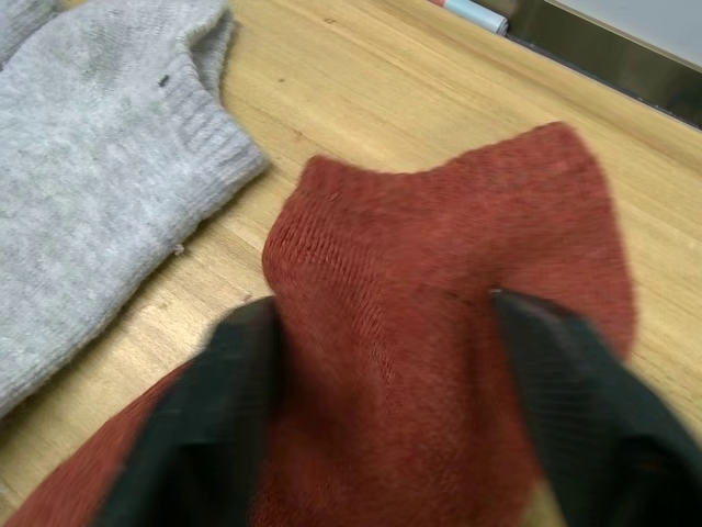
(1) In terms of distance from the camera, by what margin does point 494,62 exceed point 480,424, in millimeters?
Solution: Point 494,62 sits 82 millimetres further back.
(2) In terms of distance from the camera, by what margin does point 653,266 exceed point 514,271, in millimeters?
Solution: Point 653,266 sits 28 millimetres further back.
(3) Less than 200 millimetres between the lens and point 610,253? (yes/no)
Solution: yes
